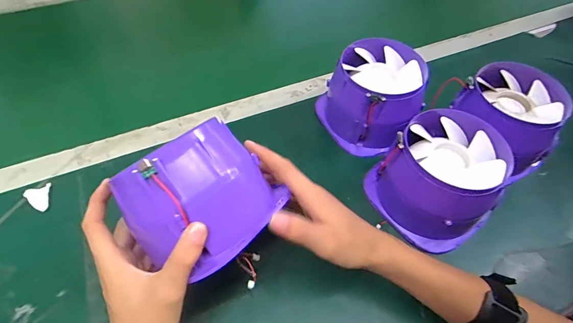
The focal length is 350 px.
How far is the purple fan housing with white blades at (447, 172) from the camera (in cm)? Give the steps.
Edge pixels: (486, 122), (401, 235)
True size ≈ 16.7 cm
Size in pixels = √((486 − 401)² + (235 − 122)²) = 141 px
Depth = focal length × true size / size in pixels = 350 × 16.7 / 141 = 41.5 cm
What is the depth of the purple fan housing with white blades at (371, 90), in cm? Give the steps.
Edge pixels: (412, 48), (334, 140)
True size ≈ 17.1 cm
Size in pixels = √((412 − 334)² + (140 − 48)²) = 121 px
Depth = focal length × true size / size in pixels = 350 × 17.1 / 121 = 49.5 cm
